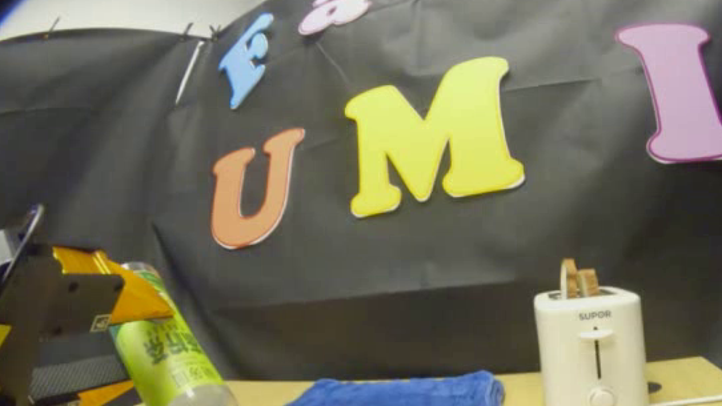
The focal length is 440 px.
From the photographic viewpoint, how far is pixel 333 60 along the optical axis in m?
1.056

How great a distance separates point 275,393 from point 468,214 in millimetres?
535

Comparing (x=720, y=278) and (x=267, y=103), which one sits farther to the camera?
(x=267, y=103)

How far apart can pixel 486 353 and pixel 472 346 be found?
0.030m

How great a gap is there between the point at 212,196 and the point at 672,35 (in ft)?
3.810

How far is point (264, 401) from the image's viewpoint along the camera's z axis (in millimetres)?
713

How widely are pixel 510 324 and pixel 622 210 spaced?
286 mm

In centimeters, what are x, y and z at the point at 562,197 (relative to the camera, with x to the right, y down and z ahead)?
(31.8, -2.0, 63.0)

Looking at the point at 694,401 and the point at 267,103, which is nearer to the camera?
the point at 694,401

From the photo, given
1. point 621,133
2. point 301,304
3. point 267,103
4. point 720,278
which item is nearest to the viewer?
point 720,278

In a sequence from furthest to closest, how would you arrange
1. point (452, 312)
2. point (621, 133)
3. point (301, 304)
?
1. point (301, 304)
2. point (452, 312)
3. point (621, 133)

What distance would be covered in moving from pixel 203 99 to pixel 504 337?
130.1 centimetres

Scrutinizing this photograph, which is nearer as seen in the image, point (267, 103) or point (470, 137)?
point (470, 137)

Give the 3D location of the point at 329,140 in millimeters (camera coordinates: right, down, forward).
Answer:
(-79, -164, 977)

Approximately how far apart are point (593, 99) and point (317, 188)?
1.949 feet

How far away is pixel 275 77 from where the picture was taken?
3.887 ft

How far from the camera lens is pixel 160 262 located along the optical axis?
123.4cm

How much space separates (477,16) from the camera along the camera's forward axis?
33.47 inches

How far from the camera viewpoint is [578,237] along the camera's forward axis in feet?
1.984

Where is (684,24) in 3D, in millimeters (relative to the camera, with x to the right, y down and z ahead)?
(489, -416, 538)

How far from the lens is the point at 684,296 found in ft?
1.641

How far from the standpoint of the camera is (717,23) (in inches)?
19.81

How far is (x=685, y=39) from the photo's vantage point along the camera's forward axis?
1.723 ft
